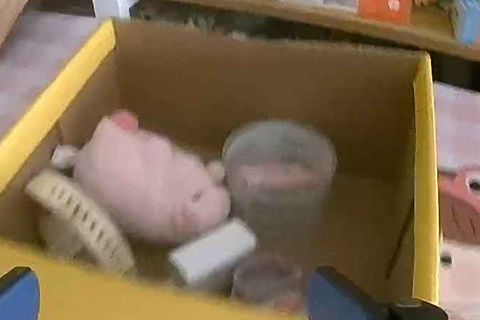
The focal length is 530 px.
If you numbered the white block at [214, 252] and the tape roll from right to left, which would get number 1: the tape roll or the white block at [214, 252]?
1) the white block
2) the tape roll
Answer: 1
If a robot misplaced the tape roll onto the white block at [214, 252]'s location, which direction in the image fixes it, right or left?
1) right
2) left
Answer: 2
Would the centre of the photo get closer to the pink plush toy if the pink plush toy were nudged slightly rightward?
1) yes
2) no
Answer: 1
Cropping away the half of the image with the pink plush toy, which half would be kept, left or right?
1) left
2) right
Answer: 2
